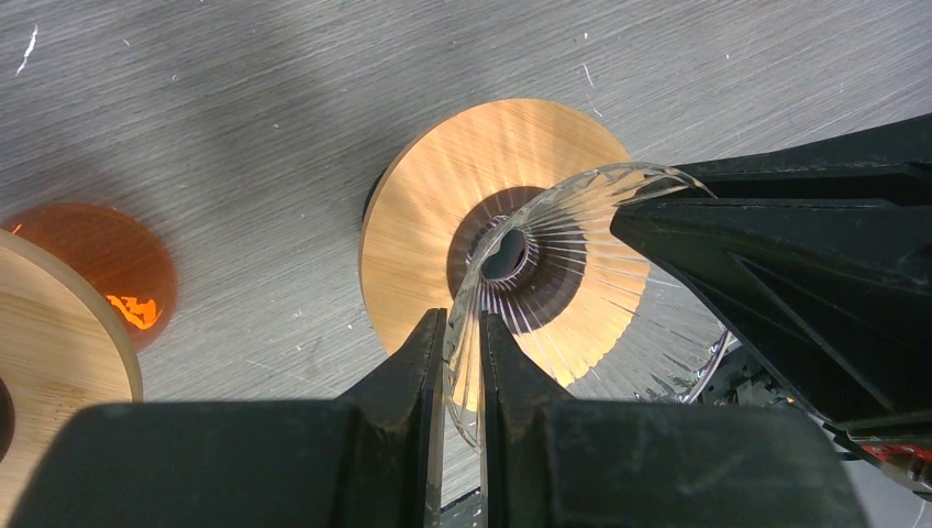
In a straight line, how far is the round wooden collar at pixel (69, 365) from the fingertips, in centimeters?
11.8 centimeters
